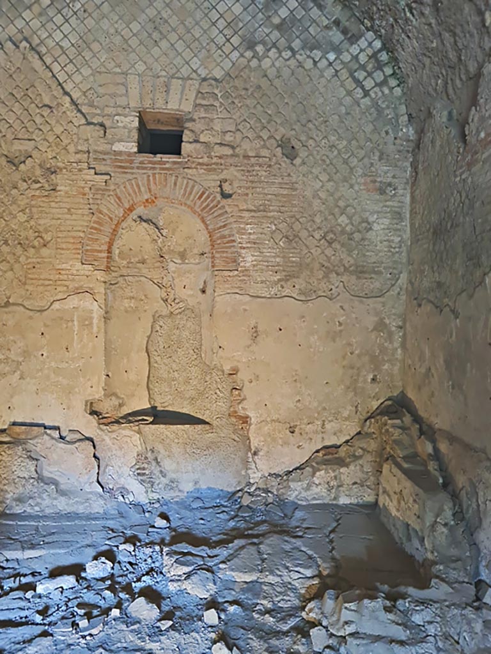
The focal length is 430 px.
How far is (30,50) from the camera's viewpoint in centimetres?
357

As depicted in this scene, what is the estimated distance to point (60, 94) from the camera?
361 centimetres

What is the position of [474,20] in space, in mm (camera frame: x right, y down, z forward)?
(1396, -1872, 2613)

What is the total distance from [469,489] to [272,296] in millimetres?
2057

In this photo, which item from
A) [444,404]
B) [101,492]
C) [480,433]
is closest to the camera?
[480,433]

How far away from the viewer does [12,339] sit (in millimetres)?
3637

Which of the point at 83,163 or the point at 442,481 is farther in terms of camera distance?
the point at 83,163

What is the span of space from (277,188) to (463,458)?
2.56m

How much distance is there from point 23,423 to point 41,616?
1.59m

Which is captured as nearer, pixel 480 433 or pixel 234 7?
pixel 480 433

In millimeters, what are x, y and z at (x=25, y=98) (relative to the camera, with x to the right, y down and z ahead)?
(-1848, -1923, 3590)

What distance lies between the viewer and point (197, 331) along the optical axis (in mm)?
3896

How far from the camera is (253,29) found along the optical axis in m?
3.70

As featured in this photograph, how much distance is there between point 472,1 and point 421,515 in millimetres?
3237

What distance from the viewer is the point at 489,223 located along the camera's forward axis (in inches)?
103

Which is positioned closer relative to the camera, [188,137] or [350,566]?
[350,566]

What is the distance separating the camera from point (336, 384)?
151 inches

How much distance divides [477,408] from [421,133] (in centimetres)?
235

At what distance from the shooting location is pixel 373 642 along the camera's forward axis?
2248 mm

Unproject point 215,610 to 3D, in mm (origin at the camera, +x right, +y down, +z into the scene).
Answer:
(-182, 1702, 2568)

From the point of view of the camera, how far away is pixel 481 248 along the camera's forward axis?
2.69 metres

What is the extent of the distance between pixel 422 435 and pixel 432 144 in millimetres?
2322

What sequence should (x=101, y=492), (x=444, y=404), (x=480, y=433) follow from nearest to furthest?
1. (x=480, y=433)
2. (x=444, y=404)
3. (x=101, y=492)
